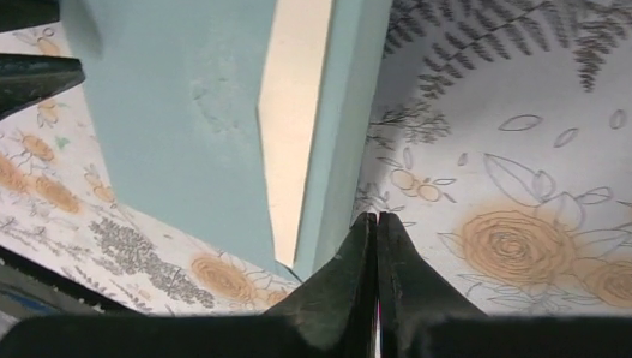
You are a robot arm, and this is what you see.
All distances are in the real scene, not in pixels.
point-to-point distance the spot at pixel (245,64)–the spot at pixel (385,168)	2.3 in
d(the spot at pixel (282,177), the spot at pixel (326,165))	1.0 in
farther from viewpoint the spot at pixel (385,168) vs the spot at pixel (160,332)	the spot at pixel (385,168)
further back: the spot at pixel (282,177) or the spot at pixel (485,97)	the spot at pixel (282,177)
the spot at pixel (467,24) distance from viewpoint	5.2 in
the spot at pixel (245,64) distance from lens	6.8 in
